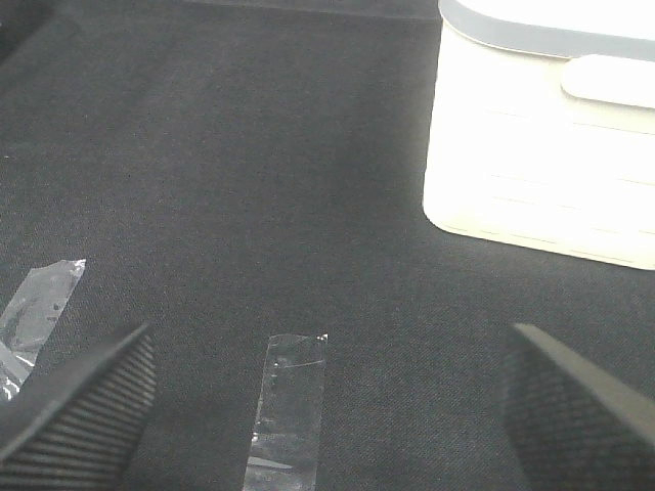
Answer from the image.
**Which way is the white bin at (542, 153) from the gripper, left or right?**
right

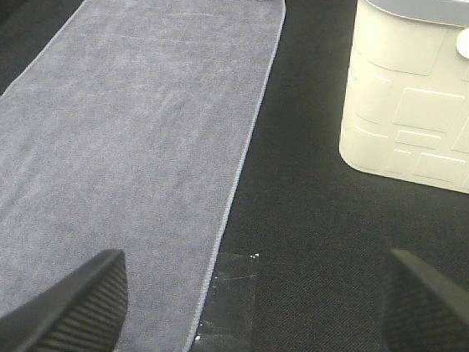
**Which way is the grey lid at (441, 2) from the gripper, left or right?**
right

